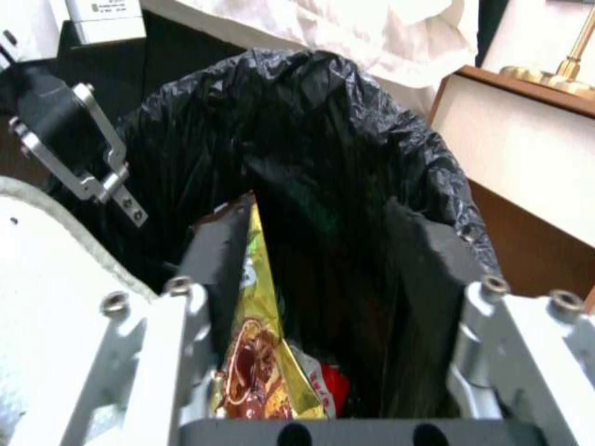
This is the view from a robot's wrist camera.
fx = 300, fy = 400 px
How far away does point <160, 52> sit from the point where this was shot? Answer: I'd estimate 0.438 meters.
What's the camera depth reading for point <137, 197>? Answer: 0.246 meters.
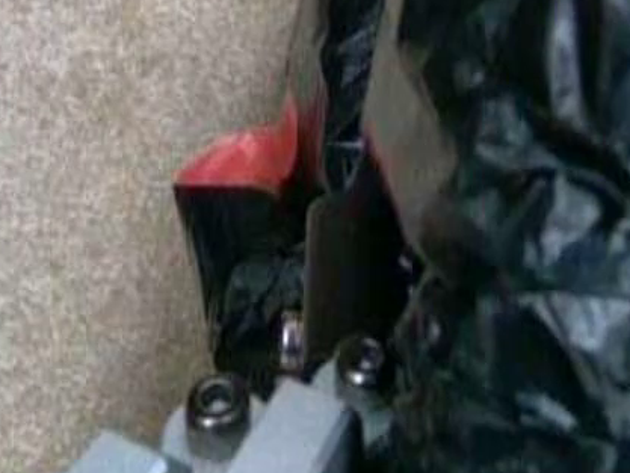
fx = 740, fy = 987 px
How far away does point <589, 432> sit from the point where this was shot? Answer: I'd estimate 0.069 meters.
What's the camera depth reading for point <345, 265>? Answer: 0.114 meters.
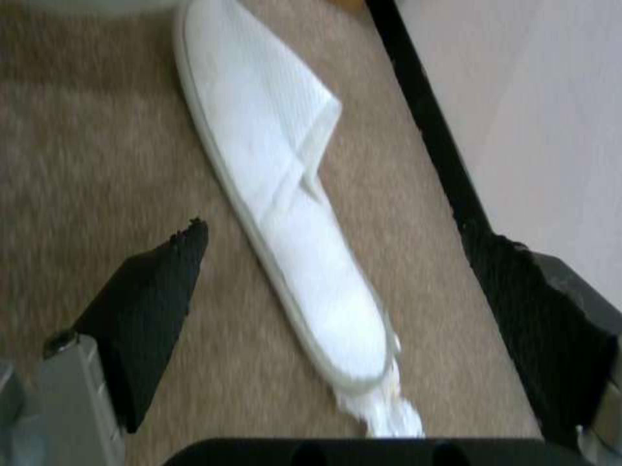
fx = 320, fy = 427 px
How far away does the slipper at pixel <284, 213> sit from the point where this was shot? Answer: I'd estimate 0.241 meters.
What's the camera depth reading for point <190, 17>? Answer: 0.231 meters.
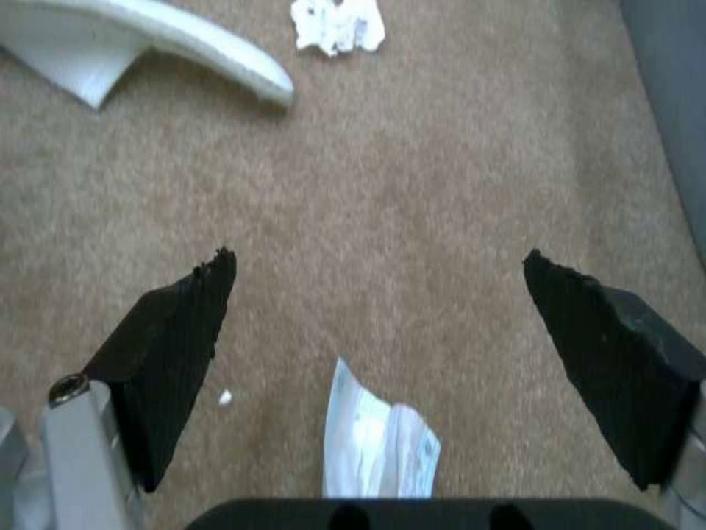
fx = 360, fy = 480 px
How far away does the small white paper scrap at pixel <378, 443> sit from the point where this was shot? Answer: I'd estimate 0.206 meters.
What's the camera depth reading for point <333, 304>? Answer: 0.242 meters.
